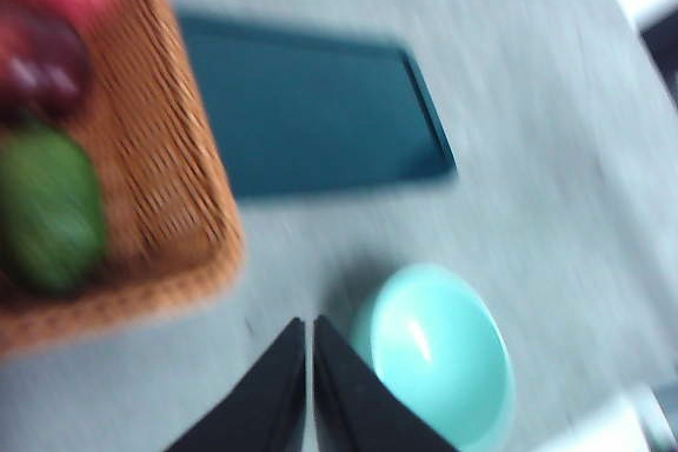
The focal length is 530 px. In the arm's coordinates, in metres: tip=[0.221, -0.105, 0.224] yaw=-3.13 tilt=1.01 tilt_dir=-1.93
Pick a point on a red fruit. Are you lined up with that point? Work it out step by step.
Red fruit: at (20, 59)
Going straight down, the gripper lands at: (113, 446)
Gap right in the picture ≈ -0.090 m
Gap up in the picture ≈ 0.157 m
Picture right, in the arm's axes = (cos(yaw), sin(yaw)) = (cos(-3.13), sin(-3.13)) = (-1.000, -0.012)
Picture up, in the arm's axes = (-sin(yaw), cos(yaw)) = (0.012, -1.000)
Move = gap right × picture right + gap up × picture up = -0.090 × (-1.000, -0.012) + 0.157 × (0.012, -1.000) = (0.092, -0.156) m
New position = tip + move = (0.221, -0.105) + (0.092, -0.156) = (0.313, -0.261) m
Distance to move = √(0.092² + (-0.156)²) = 0.181 m
Lined up (within 0.02 m)? 0.181 ≥ 0.02, so no
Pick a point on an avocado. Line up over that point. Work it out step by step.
Avocado: at (44, 194)
Going straight down, the gripper lands at: (113, 446)
Gap right in the picture ≈ -0.063 m
Gap up in the picture ≈ 0.093 m
Picture right, in the arm's axes = (cos(yaw), sin(yaw)) = (cos(-3.13), sin(-3.13)) = (-1.000, -0.012)
Picture up, in the arm's axes = (-sin(yaw), cos(yaw)) = (0.012, -1.000)
Move = gap right × picture right + gap up × picture up = -0.063 × (-1.000, -0.012) + 0.093 × (0.012, -1.000) = (0.064, -0.092) m
New position = tip + move = (0.221, -0.105) + (0.064, -0.092) = (0.285, -0.197) m
Distance to move = √(0.064² + (-0.092)²) = 0.112 m
Already lined up (within 0.02 m)? 0.112 ≥ 0.02, so no
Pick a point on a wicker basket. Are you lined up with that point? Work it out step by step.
Wicker basket: at (174, 251)
Going straight down, the gripper lands at: (113, 446)
Gap right in the picture ≈ 0.008 m
Gap up in the picture ≈ 0.098 m
Picture right, in the arm's axes = (cos(yaw), sin(yaw)) = (cos(-3.13), sin(-3.13)) = (-1.000, -0.012)
Picture up, in the arm's axes = (-sin(yaw), cos(yaw)) = (0.012, -1.000)
Move = gap right × picture right + gap up × picture up = 0.008 × (-1.000, -0.012) + 0.098 × (0.012, -1.000) = (-0.007, -0.098) m
New position = tip + move = (0.221, -0.105) + (-0.007, -0.098) = (0.214, -0.203) m
Distance to move = √((-0.007)² + (-0.098)²) = 0.098 m
Lined up (within 0.02 m)? 0.098 ≥ 0.02, so no
